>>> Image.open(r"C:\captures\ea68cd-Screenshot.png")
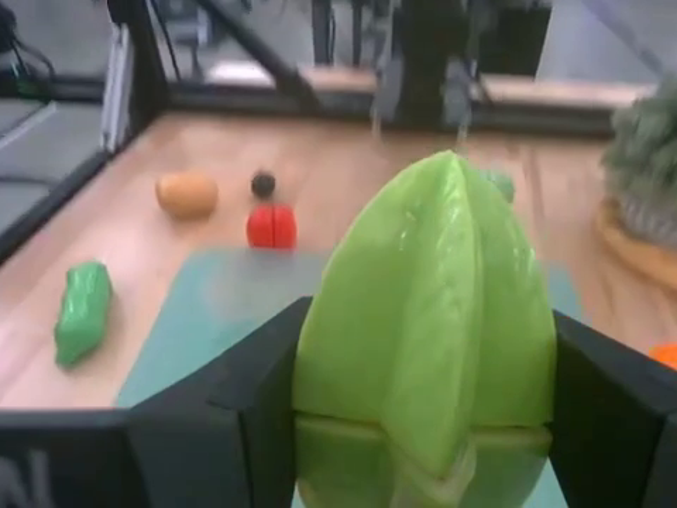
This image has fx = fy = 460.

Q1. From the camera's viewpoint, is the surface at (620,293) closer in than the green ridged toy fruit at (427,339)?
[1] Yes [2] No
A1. [2] No

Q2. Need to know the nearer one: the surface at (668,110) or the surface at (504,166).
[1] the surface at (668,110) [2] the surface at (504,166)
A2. [1] the surface at (668,110)

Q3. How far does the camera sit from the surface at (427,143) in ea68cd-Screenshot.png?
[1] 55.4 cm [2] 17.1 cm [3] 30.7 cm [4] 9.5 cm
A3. [1] 55.4 cm

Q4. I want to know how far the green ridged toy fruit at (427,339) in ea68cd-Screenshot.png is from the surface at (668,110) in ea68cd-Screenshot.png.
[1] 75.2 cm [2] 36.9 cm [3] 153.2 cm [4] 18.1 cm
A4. [2] 36.9 cm

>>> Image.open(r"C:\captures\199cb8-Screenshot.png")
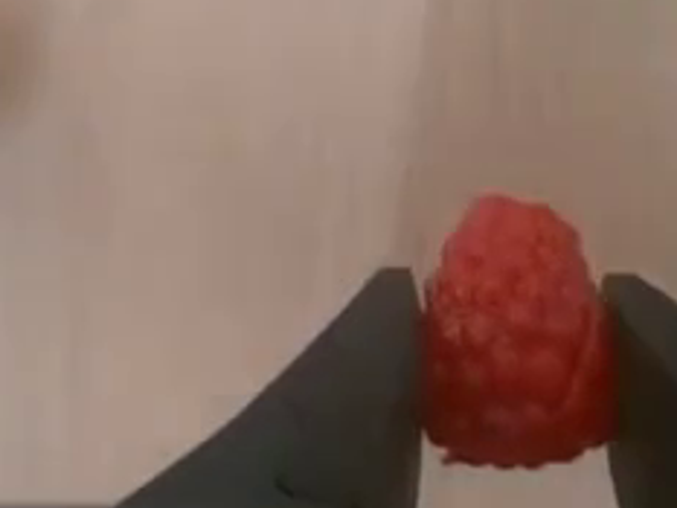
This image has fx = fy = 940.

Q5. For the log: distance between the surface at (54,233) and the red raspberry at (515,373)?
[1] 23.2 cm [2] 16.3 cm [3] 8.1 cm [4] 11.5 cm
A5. [3] 8.1 cm

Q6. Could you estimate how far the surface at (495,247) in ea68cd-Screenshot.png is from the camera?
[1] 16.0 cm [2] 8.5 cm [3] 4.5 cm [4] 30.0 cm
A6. [2] 8.5 cm

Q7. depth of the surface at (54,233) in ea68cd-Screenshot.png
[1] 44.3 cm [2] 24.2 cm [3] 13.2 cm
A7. [1] 44.3 cm

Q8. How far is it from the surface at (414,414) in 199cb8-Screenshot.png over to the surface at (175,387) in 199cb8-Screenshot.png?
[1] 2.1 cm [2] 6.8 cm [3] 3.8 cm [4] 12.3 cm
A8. [2] 6.8 cm

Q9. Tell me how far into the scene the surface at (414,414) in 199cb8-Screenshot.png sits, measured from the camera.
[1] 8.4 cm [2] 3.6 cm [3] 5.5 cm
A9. [1] 8.4 cm

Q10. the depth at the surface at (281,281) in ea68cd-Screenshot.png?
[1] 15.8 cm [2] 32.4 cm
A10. [2] 32.4 cm

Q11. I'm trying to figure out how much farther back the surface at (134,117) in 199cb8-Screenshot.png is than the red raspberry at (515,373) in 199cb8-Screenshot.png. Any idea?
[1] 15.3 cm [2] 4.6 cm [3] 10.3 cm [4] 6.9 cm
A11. [2] 4.6 cm

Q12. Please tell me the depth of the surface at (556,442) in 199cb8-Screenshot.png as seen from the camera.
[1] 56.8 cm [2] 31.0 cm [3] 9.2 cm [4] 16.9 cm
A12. [3] 9.2 cm

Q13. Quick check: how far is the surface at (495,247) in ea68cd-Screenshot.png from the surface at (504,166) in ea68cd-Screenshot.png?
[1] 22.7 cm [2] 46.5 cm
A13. [2] 46.5 cm

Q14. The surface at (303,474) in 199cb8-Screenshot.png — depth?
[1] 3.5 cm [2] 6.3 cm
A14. [2] 6.3 cm

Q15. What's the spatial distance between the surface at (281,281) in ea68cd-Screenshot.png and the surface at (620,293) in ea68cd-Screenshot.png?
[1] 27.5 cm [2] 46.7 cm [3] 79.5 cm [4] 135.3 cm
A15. [1] 27.5 cm

